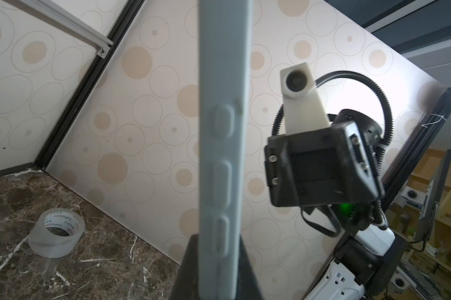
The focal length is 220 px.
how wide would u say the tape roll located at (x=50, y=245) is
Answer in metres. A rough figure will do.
0.09
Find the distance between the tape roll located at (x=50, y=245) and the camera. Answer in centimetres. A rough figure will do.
45
